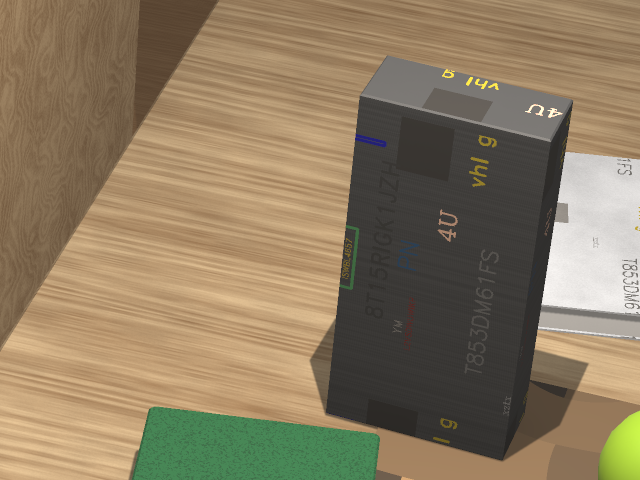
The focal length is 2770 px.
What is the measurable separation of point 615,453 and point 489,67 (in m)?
0.42

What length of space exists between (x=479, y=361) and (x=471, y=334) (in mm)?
14

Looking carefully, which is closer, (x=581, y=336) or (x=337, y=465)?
(x=337, y=465)

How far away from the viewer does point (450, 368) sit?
1.25 m

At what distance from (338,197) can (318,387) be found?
171 millimetres

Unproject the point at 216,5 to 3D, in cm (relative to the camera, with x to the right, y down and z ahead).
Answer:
(-6.1, -13.7, 161.9)

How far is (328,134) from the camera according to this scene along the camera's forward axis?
1507mm

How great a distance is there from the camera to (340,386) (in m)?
1.28

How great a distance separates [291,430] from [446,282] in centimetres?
9.6

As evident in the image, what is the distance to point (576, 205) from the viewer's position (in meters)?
1.44

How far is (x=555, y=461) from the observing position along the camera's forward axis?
50.23 inches

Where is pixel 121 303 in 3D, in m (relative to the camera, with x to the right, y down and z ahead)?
(-0.097, 0.031, 1.355)

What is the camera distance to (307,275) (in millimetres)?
1389

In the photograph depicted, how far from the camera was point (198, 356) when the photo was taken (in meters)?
1.32

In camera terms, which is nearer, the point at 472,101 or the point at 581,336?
the point at 472,101

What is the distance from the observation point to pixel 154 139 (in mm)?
1487
